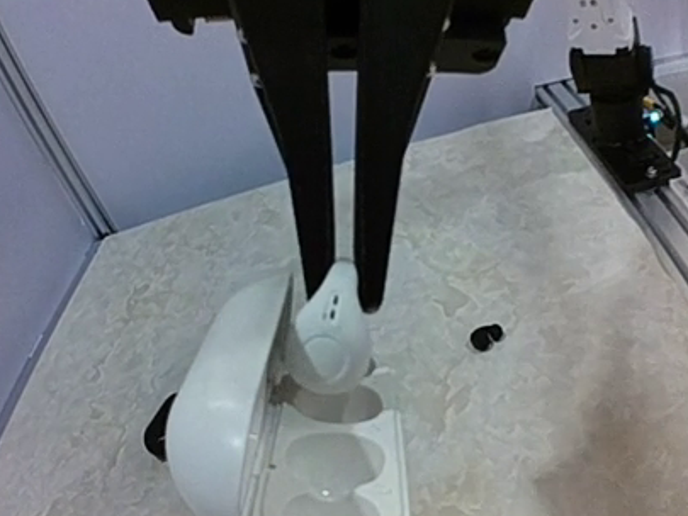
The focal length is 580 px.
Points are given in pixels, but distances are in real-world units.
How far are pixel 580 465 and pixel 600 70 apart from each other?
15.23 inches

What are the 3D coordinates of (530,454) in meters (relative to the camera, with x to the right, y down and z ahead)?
(0.128, 0.133, 0.365)

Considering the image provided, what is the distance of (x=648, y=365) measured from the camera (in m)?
0.38

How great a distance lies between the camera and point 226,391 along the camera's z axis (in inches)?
3.20

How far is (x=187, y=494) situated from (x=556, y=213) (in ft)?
1.79

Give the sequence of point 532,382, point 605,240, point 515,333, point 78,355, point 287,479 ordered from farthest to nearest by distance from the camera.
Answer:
point 78,355
point 605,240
point 515,333
point 532,382
point 287,479

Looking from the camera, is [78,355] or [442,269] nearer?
[442,269]

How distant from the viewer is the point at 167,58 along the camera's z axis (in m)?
0.77

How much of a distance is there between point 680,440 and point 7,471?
2.003 ft

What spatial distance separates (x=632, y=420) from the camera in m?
0.35

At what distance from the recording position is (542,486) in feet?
1.12

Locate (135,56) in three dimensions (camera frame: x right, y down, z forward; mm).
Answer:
(-301, -292, 766)

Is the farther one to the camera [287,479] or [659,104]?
[659,104]

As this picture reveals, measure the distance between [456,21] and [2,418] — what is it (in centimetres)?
68.5

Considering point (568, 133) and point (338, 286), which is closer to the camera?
point (338, 286)

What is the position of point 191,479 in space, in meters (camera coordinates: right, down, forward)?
(-0.021, 0.030, 0.074)

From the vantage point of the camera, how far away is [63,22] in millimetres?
730

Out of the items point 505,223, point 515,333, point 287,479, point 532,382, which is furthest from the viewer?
point 505,223

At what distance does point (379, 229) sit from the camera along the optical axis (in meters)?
0.12

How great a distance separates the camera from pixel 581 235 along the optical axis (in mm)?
520

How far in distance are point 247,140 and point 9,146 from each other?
362mm

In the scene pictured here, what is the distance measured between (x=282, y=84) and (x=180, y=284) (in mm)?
610

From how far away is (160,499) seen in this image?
1.408 ft
